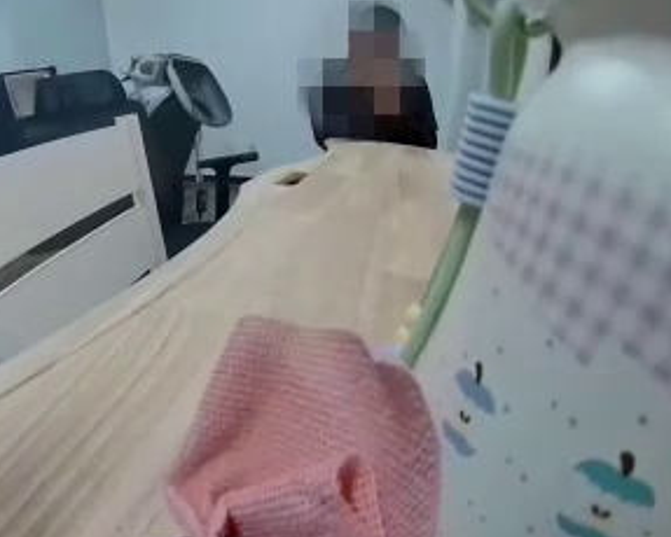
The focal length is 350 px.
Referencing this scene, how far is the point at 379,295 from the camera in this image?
266mm

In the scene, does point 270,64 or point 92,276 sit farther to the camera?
point 270,64

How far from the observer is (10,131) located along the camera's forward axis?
1.55 m

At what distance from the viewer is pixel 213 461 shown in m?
0.10

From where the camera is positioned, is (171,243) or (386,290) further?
(171,243)

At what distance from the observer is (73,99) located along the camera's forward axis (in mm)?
1028

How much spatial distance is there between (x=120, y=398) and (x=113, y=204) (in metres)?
0.39

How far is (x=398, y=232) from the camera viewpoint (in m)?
0.40

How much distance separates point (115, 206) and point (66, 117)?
0.94 metres

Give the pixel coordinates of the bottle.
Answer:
(651, 290)

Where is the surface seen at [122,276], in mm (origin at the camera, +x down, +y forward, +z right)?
(-1, 453, -302)

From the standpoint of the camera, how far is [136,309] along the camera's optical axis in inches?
8.43

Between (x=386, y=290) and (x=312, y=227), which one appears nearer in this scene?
(x=386, y=290)

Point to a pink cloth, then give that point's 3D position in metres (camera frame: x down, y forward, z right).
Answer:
[314, 456], at (0.062, 0.108, -0.004)

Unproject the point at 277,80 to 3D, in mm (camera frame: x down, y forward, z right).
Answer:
(-1683, 3124, -426)

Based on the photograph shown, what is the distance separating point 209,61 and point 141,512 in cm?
376.5

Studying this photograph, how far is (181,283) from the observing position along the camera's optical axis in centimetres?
25.1

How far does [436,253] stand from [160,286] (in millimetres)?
254

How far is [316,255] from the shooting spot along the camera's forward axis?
318mm
